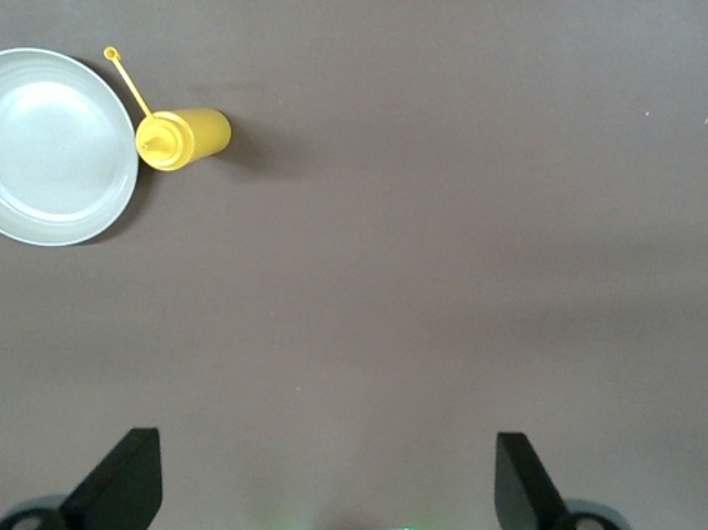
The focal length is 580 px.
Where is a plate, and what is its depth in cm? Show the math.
Location: (36, 133)
Endpoints: (38, 49), (38, 245)
Size in the image = 245 - 49 = 196 px
Actual size ≈ 19.9 cm
Distance from the camera = focal length * actual size / size in the image = 580 * 19.9 / 196 = 58.9 cm
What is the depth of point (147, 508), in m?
0.142
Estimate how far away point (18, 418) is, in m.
0.672
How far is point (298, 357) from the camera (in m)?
0.660
